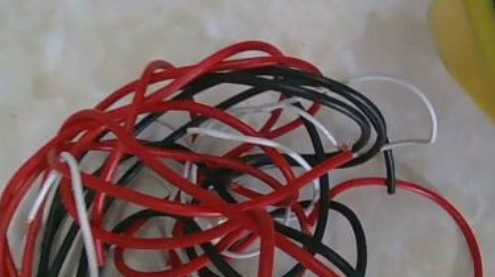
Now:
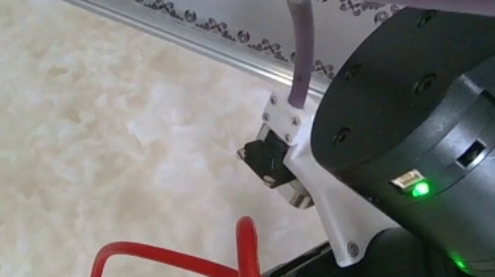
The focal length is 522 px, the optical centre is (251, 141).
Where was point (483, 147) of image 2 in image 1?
moved
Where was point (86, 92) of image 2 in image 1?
out of view
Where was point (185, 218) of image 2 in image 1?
out of view
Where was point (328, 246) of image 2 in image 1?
moved
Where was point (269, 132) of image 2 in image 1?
moved
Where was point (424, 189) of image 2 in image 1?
moved
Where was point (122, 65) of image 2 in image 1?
out of view
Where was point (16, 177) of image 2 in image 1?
out of view
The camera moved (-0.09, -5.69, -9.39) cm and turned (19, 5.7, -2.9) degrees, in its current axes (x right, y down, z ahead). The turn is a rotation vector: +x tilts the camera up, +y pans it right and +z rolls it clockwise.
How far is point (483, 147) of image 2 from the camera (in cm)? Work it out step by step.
In image 1: it moved, so can't triangulate
Depth ~ 11.6 cm
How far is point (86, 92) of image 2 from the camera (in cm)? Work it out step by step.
In image 1: out of view, so can't triangulate
Depth ~ 40.0 cm
